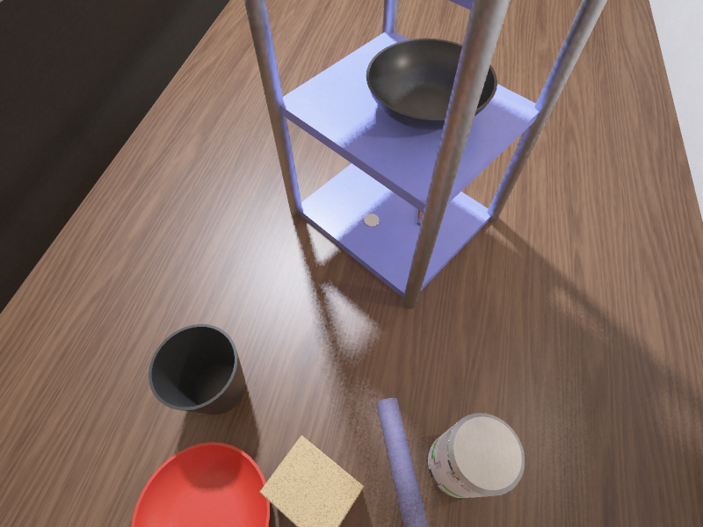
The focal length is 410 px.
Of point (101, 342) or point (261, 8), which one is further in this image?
point (101, 342)

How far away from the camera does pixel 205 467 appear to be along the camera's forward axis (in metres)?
0.45

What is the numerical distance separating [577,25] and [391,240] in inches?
12.79

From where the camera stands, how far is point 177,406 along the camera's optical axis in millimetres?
403

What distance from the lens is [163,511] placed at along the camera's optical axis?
0.43 m

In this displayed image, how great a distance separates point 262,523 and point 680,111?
93.1 centimetres

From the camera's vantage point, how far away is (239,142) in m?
0.72

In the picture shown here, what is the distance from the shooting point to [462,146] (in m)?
0.30

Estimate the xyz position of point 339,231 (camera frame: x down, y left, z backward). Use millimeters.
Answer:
(-47, 18, -605)

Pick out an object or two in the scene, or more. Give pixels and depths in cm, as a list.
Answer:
- can (477, 458): 35.1 cm
- cup (198, 371): 49.9 cm
- bowl (420, 81): 47.4 cm
- box (311, 487): 36.8 cm

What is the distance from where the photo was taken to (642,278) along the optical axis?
0.58m

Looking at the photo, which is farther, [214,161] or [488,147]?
[214,161]

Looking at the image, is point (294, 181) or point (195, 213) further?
point (195, 213)

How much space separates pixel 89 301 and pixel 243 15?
72.4cm

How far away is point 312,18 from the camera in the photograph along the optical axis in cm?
92.0

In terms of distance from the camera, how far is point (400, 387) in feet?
1.65

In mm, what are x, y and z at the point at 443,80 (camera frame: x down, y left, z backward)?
(-211, -106, -470)

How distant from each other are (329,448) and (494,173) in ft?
1.62
